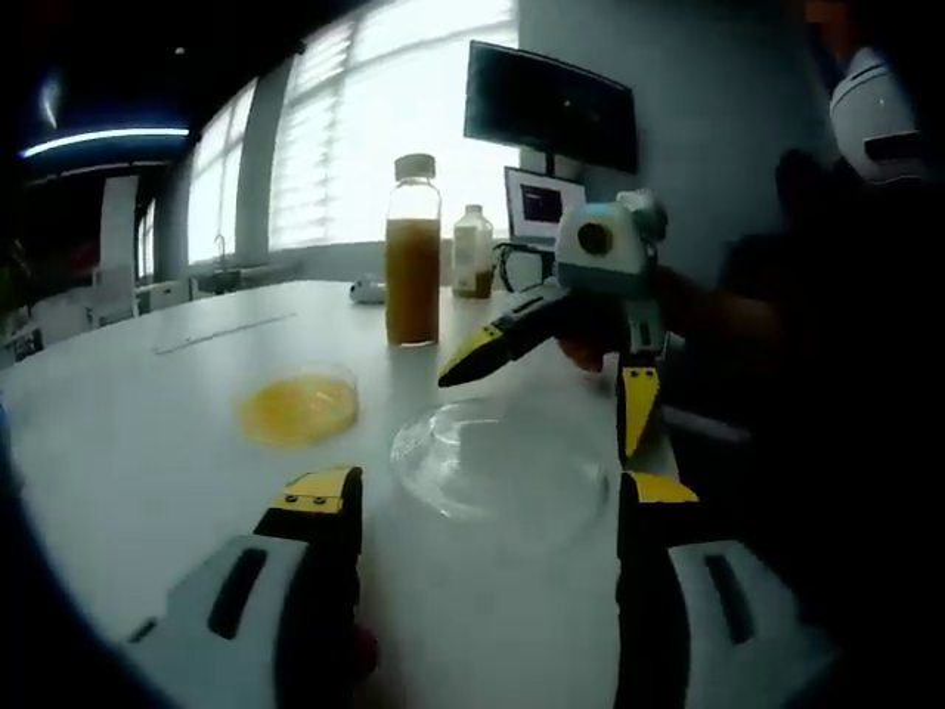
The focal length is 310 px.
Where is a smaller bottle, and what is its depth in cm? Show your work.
Position in the image: (473, 251)
Edge pixels: (452, 251), (492, 251)
Apparent size = 492 - 452 = 40 px
Actual size ≈ 9.2 cm
Depth = focal length · actual size / apparent size = 310 · 9.2 / 40 = 71.3 cm
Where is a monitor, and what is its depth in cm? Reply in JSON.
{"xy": [550, 104], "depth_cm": 75.1}
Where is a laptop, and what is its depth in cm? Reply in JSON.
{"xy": [541, 207], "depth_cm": 92.5}
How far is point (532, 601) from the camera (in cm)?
8.7
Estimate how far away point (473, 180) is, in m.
1.243
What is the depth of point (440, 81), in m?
1.142
